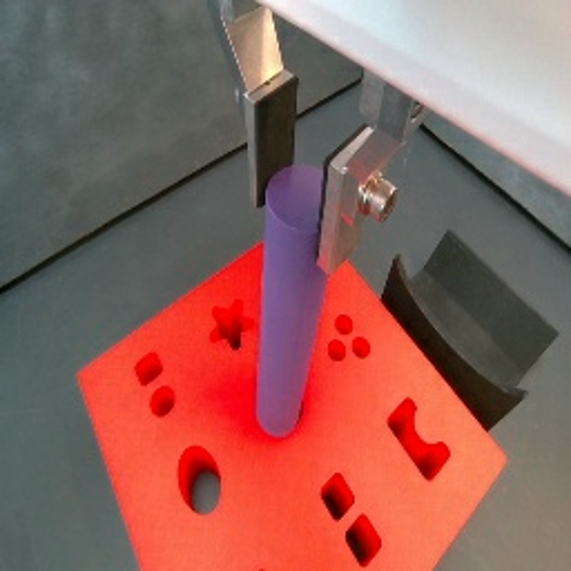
Q1. Moving your eyes downward from the top of the picture, which do you hit first: the purple cylinder at [293, 279] or the red block at [384, 465]?
A1. the purple cylinder

Q2. Where would you grab the red block at [384, 465], its left or right side, to pull it out toward the nearest side edge of the image?
A2. right

Q3. A caption banner slides in from one edge of the photo. From which edge, bottom or top, must it come to cover the red block at [384, 465] before the purple cylinder at [293, 279]?
A3. bottom

Q4. With only the camera's flash lighting them and equally reflective surfaces, which should I tell someone will look brighter, the purple cylinder at [293, 279] or the red block at [384, 465]?
A4. the purple cylinder

Q5. Suppose the planner mirrors the frame horizontally. Which side, right or left, holds the red block at [384, 465]?
A5. left

